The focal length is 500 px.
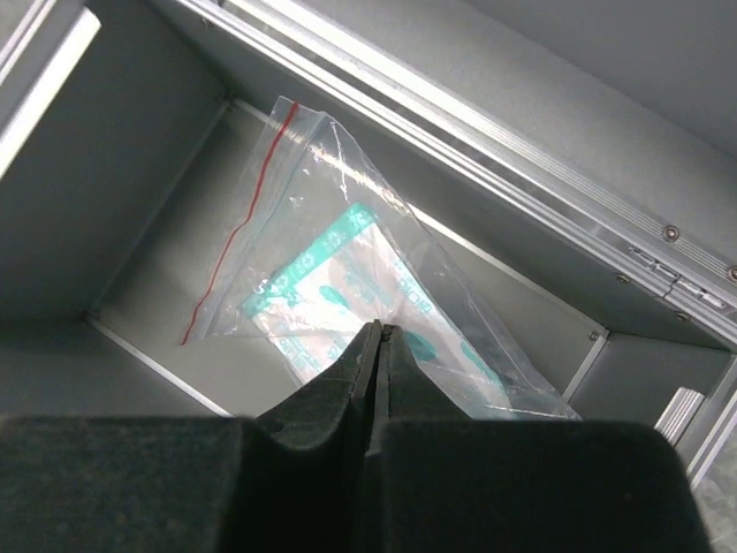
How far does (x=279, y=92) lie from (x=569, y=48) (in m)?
0.111

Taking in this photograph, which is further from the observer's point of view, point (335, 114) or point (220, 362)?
point (220, 362)

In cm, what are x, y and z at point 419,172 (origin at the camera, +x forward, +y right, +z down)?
(18.1, 1.9, -3.8)

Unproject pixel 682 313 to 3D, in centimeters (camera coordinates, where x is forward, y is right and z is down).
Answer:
(14.1, 9.3, 1.1)

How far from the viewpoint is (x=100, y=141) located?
0.213 metres

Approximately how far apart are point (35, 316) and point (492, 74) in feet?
0.766

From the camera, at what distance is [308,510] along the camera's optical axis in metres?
0.053

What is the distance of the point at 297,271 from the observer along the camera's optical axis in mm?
165

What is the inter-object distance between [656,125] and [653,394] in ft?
0.318

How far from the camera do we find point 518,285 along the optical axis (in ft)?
0.852

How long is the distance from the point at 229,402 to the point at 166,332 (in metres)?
0.052

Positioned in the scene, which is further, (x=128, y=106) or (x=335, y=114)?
(x=128, y=106)

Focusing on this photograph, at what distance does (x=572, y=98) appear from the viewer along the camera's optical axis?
0.466 feet

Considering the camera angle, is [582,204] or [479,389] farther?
[479,389]

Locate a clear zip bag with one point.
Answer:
(329, 272)

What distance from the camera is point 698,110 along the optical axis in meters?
0.124

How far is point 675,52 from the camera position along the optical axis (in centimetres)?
11.4

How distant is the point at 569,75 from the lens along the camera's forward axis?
0.142 meters
